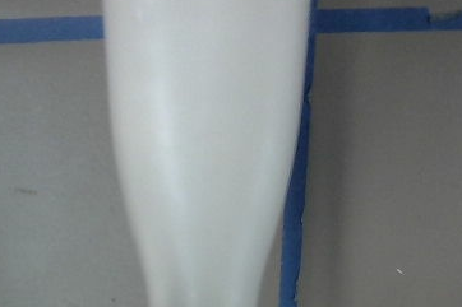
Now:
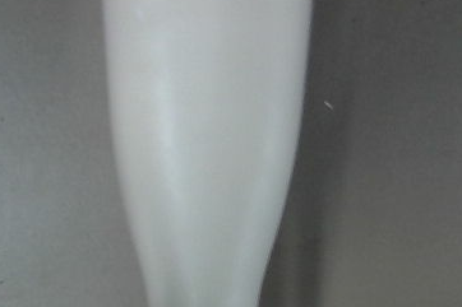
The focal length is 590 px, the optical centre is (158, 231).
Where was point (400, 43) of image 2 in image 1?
[450, 233]
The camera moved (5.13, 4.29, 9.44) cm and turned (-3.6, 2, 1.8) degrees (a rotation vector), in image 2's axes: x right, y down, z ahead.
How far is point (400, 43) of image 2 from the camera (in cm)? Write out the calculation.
Match in image 1: (450, 233)
Lens distortion: small
Corrected for the turn = (450, 233) rotated by (3.6, -2, -1.8) degrees = (425, 187)
Disparity in y = 187 - 43 = 144 px
Pixels from centre = 187 - 231 = -44 px
Depth = (focal length * move down - pixels from centre * move ahead) / disparity = (590 * 4.29 - (-44) * 9.44) / 144 = (2531.1 - (-415.36)) / 144 = 2946.46 / 144 = 20.5 cm
